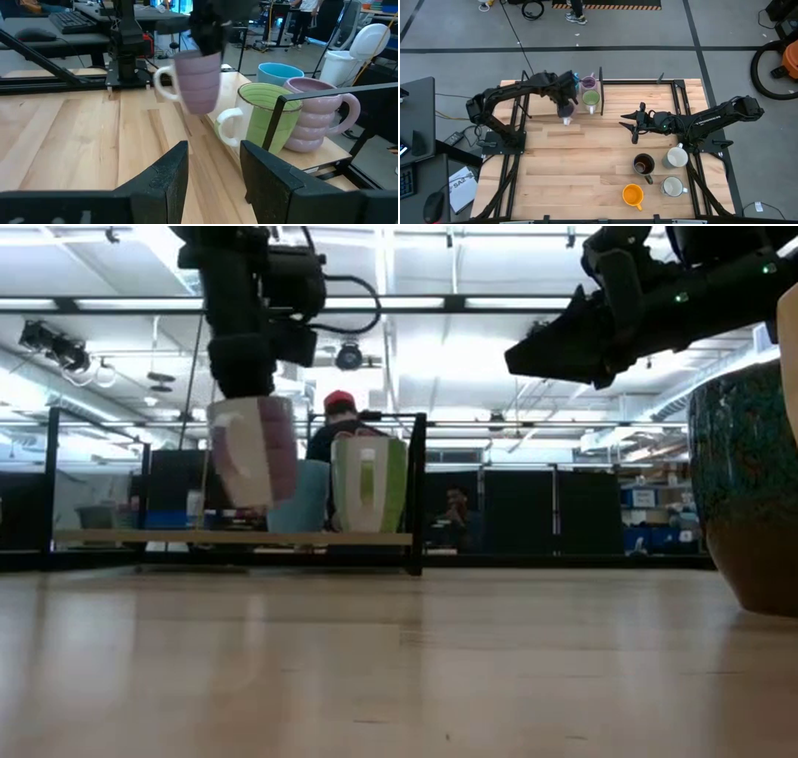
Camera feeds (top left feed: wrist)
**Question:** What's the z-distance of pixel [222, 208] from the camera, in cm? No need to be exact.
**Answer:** The camera is separated from pixel [222, 208] by 29 centimeters.

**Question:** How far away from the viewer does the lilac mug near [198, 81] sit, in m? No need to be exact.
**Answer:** The camera sees the lilac mug near [198, 81] at a depth of 0.33 meters.

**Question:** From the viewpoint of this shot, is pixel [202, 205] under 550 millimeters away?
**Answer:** yes

